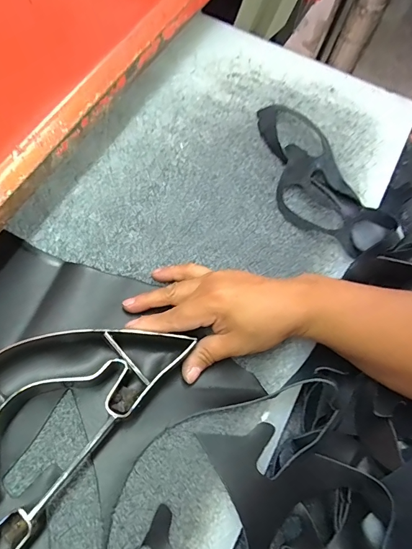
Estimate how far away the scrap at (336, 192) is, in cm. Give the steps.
Opposite edges: (263, 107), (381, 250)
Physical span ≈ 21.1 cm
Span in pixels = √((381 - 263)² + (250 - 107)²) = 185 px
Focal length ≈ 380 px
Depth = focal length · physical span / span in pixels = 380 · 21.1 / 185 = 43.3 cm
